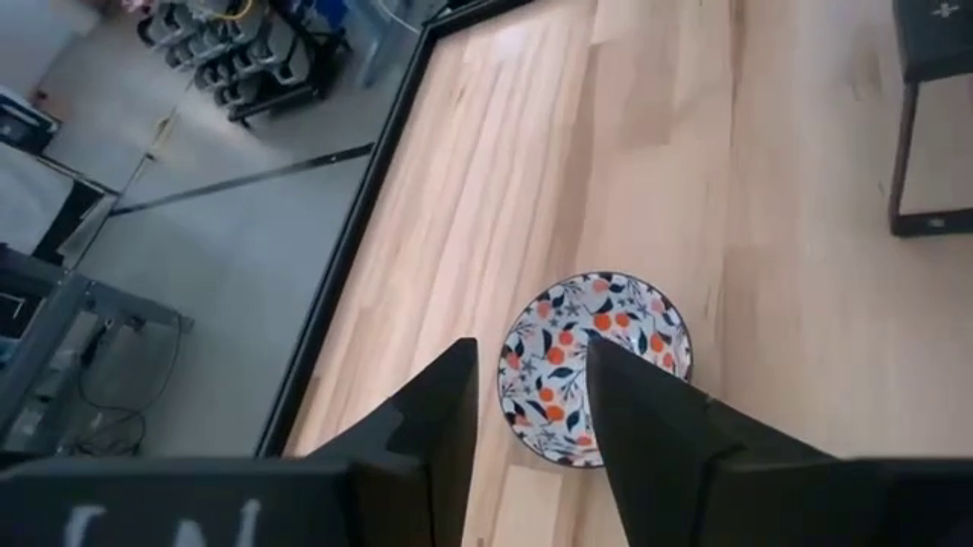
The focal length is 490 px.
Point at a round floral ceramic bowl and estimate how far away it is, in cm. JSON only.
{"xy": [602, 304], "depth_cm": 32.9}
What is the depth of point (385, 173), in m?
0.61
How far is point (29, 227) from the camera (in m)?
3.45
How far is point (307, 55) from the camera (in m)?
2.94
